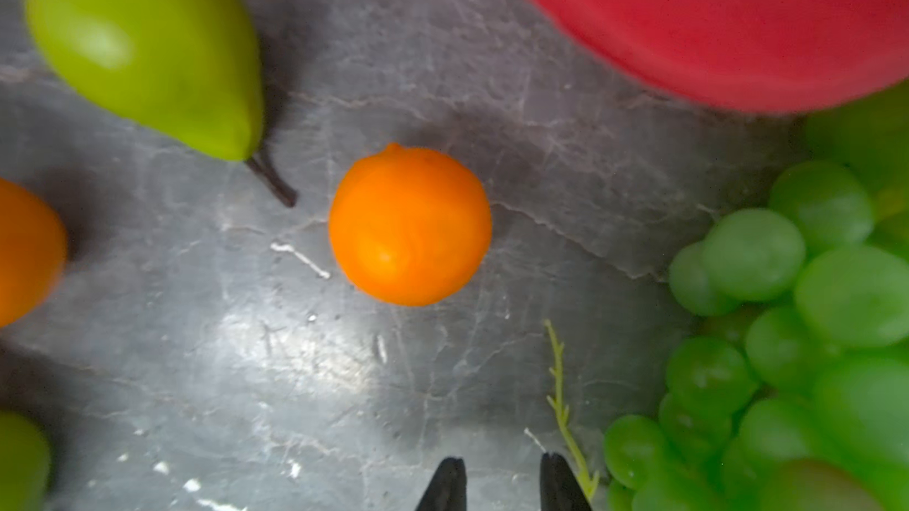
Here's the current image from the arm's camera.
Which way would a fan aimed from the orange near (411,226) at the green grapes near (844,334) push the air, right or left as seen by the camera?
Right.
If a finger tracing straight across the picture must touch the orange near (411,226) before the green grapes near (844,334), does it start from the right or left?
Left.
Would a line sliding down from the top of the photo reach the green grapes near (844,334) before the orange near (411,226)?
No.
